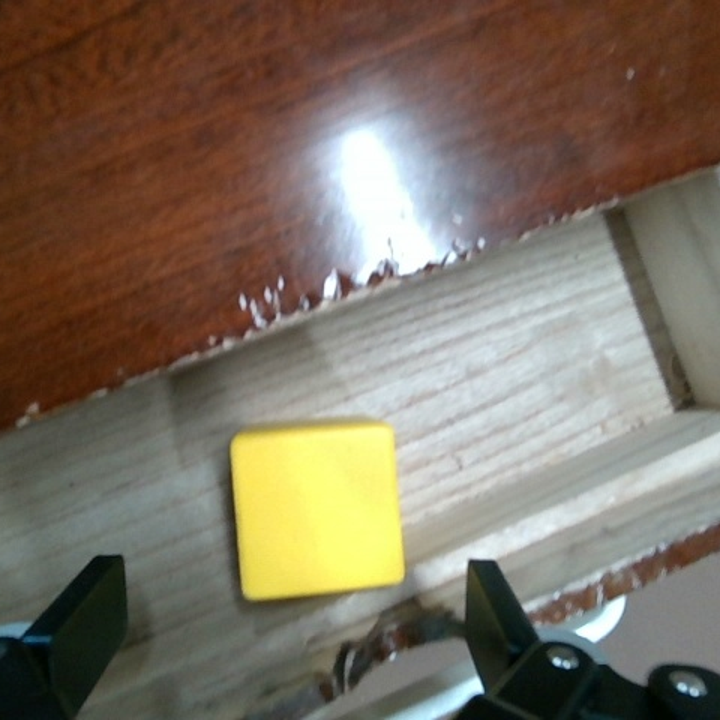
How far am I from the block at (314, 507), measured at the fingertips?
around 2.0 centimetres
